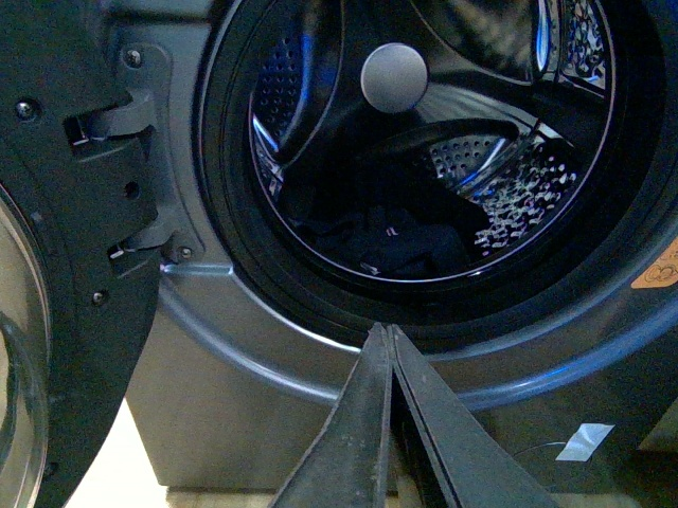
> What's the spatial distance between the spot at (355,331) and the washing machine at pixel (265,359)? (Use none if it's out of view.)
approximately 0.095 meters
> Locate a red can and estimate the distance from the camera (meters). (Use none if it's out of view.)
none
